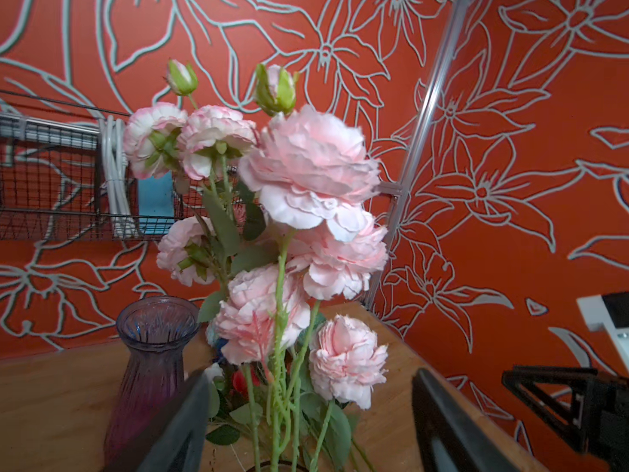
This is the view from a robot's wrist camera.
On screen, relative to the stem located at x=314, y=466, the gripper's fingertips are higher.
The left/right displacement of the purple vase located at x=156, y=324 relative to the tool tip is 200 mm to the left.
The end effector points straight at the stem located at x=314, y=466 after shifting 7 mm to the right and 202 mm down.
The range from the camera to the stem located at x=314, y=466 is 249 mm.
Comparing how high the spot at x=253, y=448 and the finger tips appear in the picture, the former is lower.
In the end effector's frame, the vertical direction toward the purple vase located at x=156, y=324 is down.
